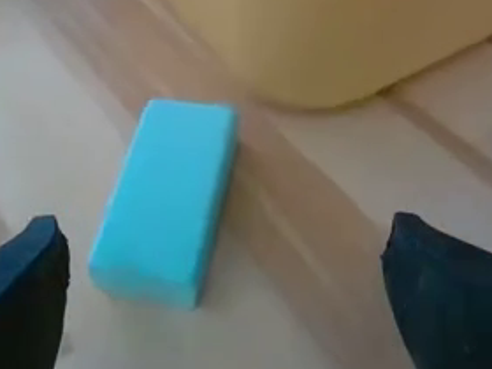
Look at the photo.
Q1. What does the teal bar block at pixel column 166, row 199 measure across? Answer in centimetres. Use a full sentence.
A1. A gripper closing on the teal bar block at pixel column 166, row 199 needs an opening of about 3.0 cm.

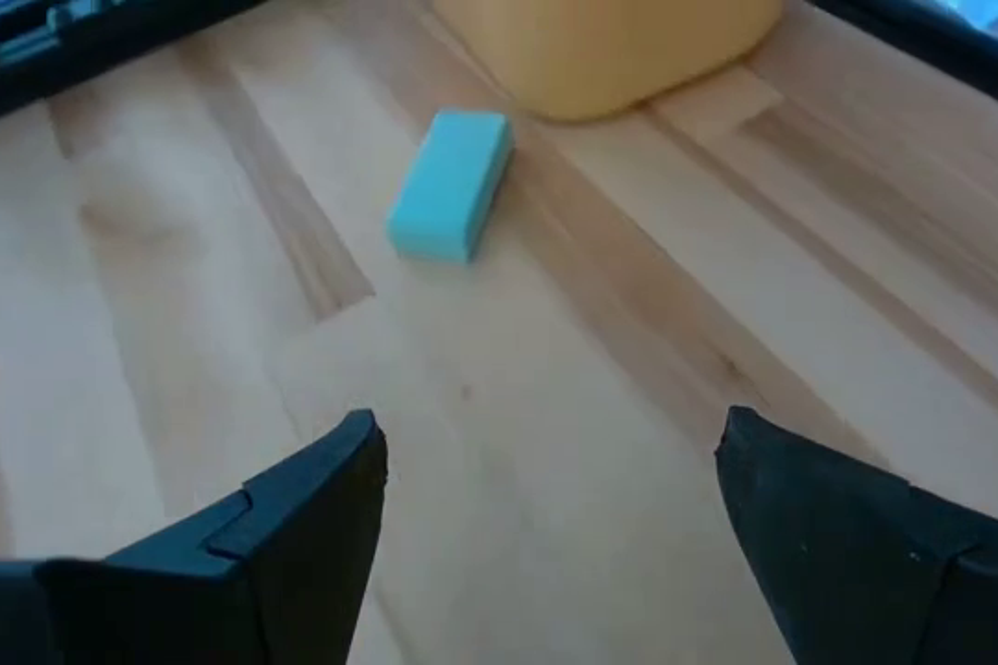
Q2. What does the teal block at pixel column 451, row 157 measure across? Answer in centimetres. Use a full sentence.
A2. A gripper closing on the teal block at pixel column 451, row 157 needs an opening of about 3.2 cm.

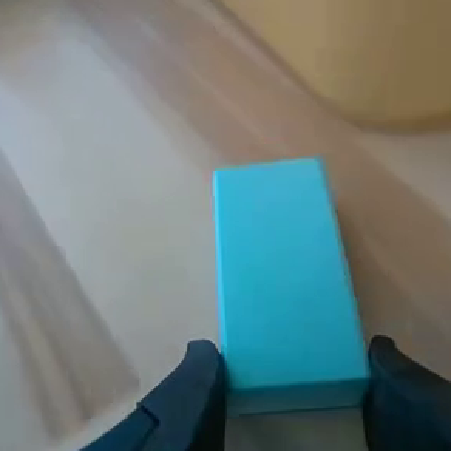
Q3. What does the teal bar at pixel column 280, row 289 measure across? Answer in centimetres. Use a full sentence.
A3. A gripper closing on the teal bar at pixel column 280, row 289 needs an opening of about 3.0 cm.

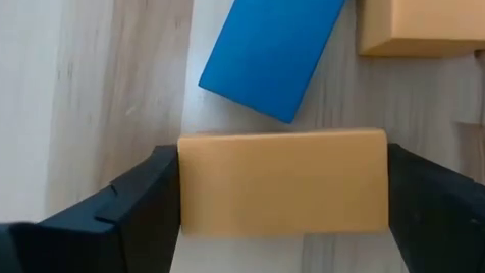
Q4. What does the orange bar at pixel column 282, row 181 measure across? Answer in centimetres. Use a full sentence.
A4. A gripper closing on the orange bar at pixel column 282, row 181 needs an opening of about 2.9 cm.

